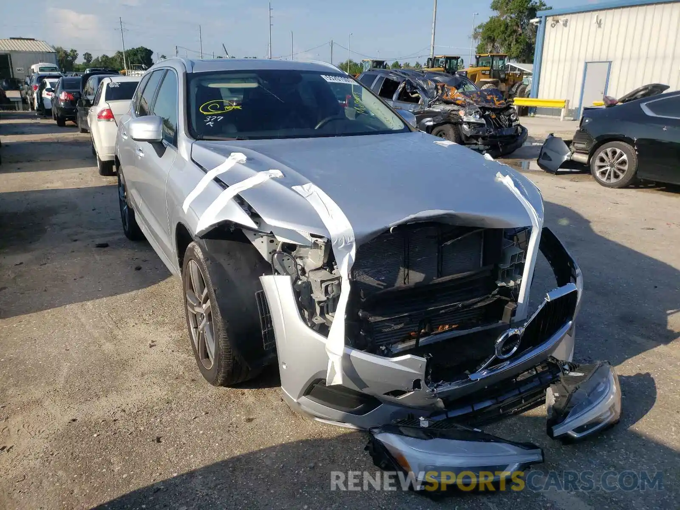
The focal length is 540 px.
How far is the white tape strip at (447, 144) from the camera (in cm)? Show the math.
Edges: (435, 143), (457, 143)
Real size ≈ 15.6 cm
Apparent size = 457 - 435 = 22 px
Distance = focal length * real size / apparent size = 540 * 15.6 / 22 = 382.9 cm
